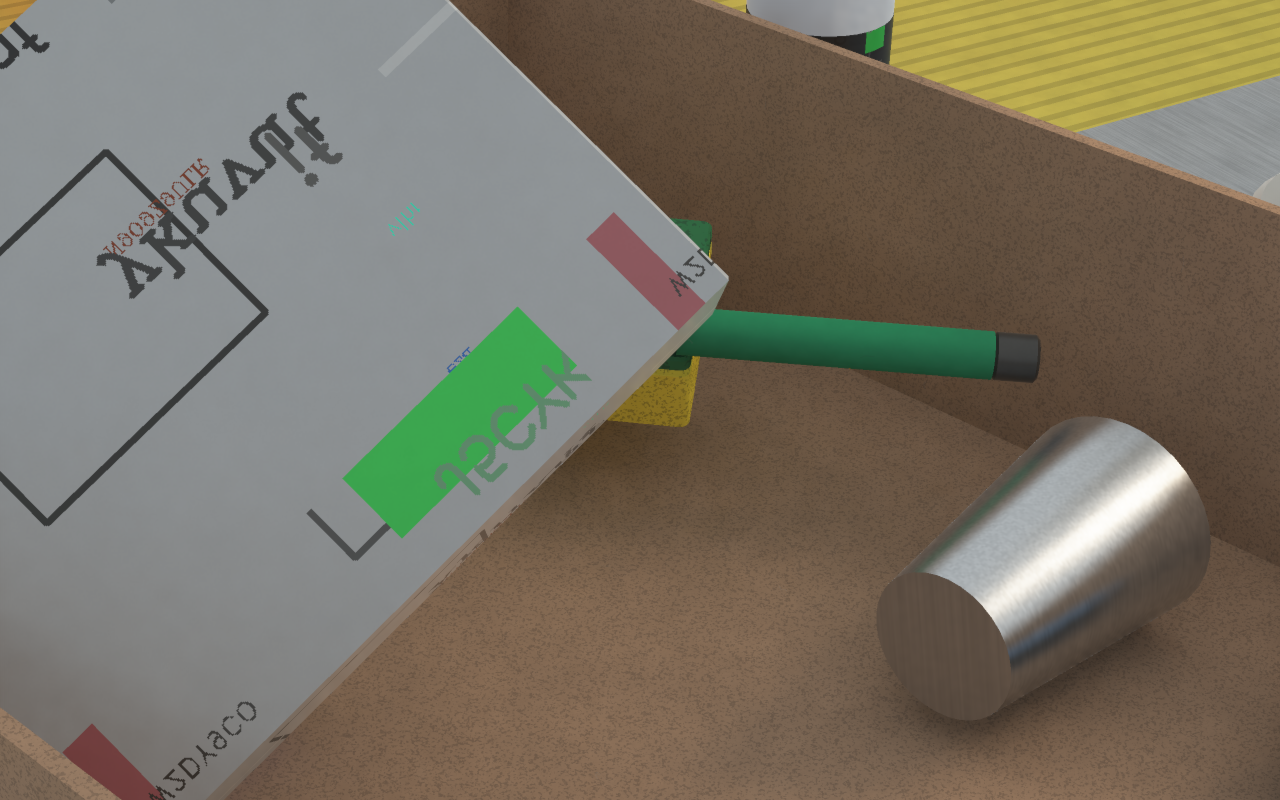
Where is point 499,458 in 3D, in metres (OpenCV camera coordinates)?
(-0.034, 0.014, 0.563)

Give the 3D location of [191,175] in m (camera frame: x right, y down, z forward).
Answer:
(-0.111, -0.055, 0.568)

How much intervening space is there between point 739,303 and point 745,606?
177mm

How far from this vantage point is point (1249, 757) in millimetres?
651

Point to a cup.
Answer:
(1045, 569)

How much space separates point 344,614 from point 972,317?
0.975 ft

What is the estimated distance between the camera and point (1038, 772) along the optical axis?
0.643 metres

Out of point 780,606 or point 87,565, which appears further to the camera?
point 780,606

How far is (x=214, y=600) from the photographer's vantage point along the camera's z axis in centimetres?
55.6

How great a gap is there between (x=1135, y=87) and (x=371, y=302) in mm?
2793

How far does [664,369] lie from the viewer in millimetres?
724

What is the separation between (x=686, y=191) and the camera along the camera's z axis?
848 mm

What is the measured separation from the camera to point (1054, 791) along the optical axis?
2.089 ft

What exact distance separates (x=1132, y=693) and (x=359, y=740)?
0.225 m

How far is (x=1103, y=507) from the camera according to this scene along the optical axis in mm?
652

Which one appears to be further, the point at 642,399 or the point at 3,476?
the point at 642,399

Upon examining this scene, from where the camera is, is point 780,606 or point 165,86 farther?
point 780,606

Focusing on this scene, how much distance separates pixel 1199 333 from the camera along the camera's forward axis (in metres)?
0.716
